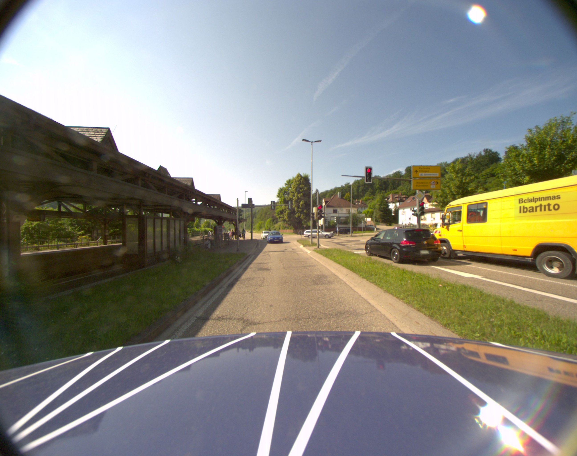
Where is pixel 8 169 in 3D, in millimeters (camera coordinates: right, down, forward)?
(-5159, -1107, 3718)

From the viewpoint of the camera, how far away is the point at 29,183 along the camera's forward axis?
4063 mm

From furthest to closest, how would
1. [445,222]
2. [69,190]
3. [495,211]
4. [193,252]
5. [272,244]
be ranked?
1. [272,244]
2. [193,252]
3. [445,222]
4. [495,211]
5. [69,190]

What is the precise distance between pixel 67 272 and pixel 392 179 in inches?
885

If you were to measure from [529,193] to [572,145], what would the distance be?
12.6 meters

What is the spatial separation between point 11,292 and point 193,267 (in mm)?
5194

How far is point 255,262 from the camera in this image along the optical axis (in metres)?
10.4

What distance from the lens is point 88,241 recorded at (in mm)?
24147

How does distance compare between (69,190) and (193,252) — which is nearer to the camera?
(69,190)

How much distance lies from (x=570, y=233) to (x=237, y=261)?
10705 millimetres

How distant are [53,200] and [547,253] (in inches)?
590

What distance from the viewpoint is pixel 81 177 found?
511cm

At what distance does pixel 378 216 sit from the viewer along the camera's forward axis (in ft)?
261

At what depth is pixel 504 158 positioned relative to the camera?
15.3 m

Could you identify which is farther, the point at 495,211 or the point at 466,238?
the point at 466,238

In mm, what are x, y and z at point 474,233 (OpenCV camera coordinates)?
(7087, 135, 7760)

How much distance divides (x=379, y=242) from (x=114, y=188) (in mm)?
10426

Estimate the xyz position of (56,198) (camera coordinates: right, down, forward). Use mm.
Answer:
(-7260, -999, 6301)

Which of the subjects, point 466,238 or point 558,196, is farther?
point 466,238

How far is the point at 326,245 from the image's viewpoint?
63.5 ft

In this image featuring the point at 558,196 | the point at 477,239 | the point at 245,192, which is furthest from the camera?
the point at 245,192

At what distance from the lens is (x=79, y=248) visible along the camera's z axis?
68.0 feet

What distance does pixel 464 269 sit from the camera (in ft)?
24.6
